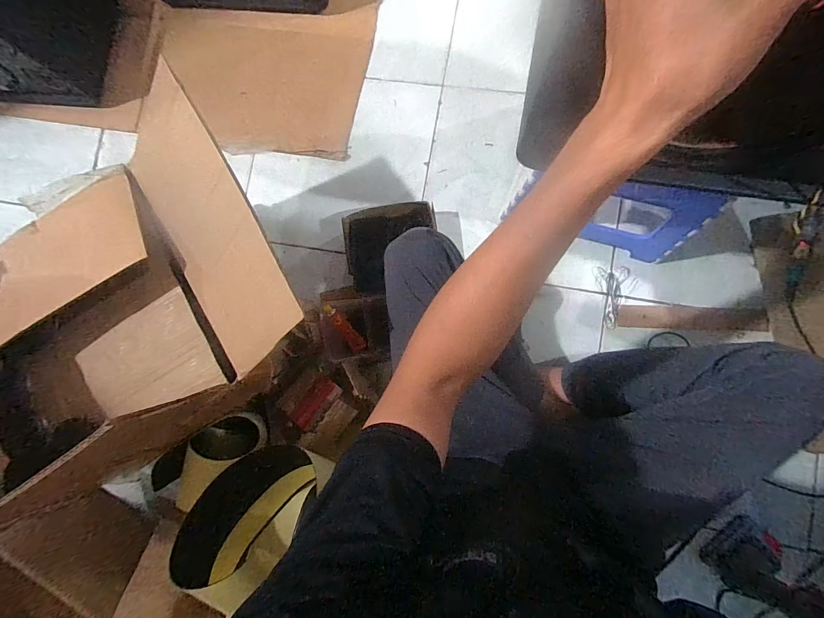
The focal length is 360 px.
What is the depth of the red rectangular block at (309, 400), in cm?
68.7
